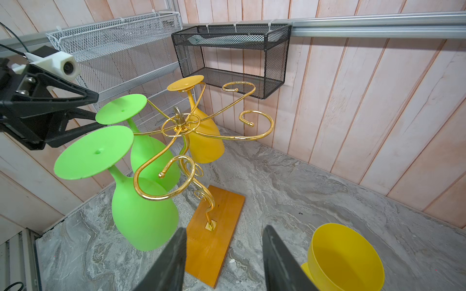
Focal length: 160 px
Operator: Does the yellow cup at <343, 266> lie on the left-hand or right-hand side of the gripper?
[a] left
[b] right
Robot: b
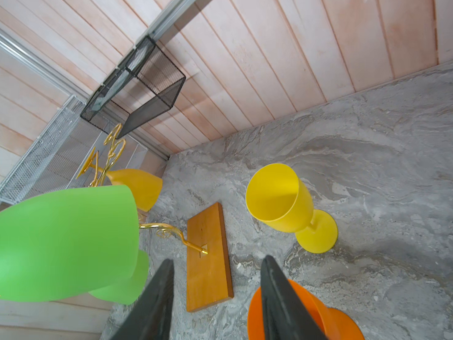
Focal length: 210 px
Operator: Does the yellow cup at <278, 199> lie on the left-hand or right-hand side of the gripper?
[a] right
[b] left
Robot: a
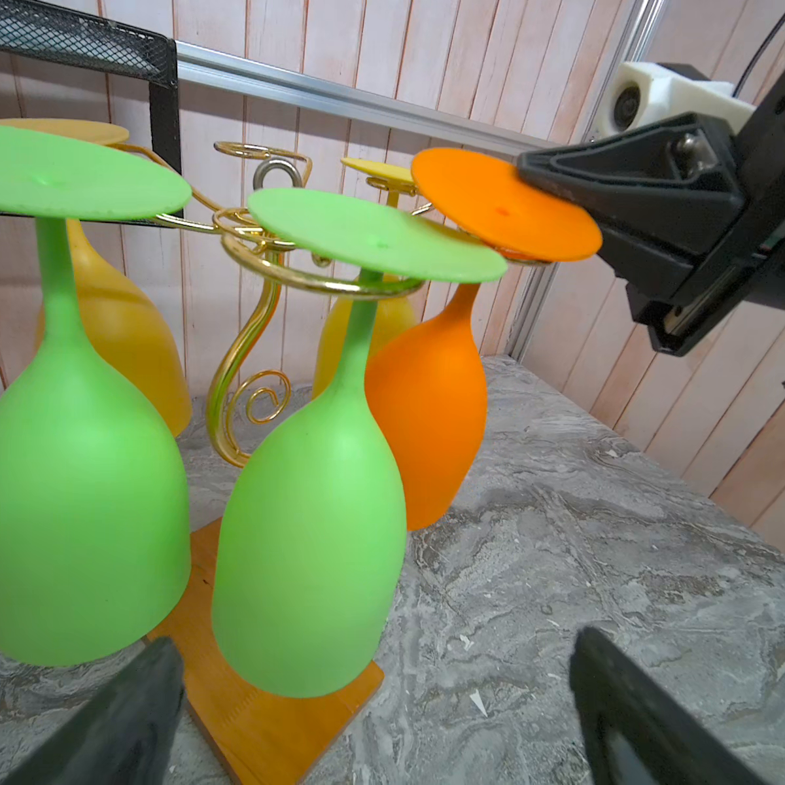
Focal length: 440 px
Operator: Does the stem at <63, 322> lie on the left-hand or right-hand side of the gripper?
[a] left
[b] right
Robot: a
